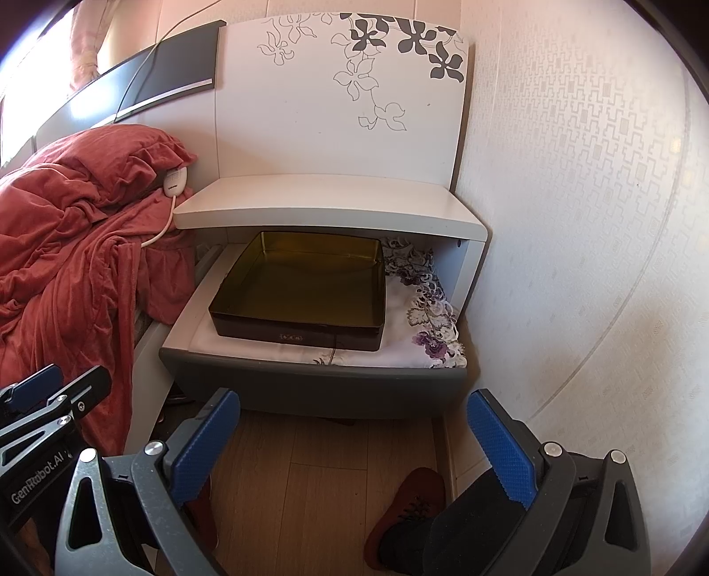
Determine whether point <258, 307> is positioned farther from the camera than point <321, 337>.
=> Yes
Determine whether point <359, 216> is positioned farther from the camera than point <248, 144>.
=> No
Determine whether point <351, 134> is positioned farther from the camera than the wood floor at pixel <310, 479>.
=> Yes
Depth of point <173, 396> from the viewer? In centimeters, please. Leave out the unit.
=> 54.2
Is point <151, 91> more distant from the camera than 29 cm?
=> Yes
Give me the direct distance from the wood floor at pixel <310, 479> to point <359, 216>. In centimeters, please. Leave out the unit.
=> 46.8
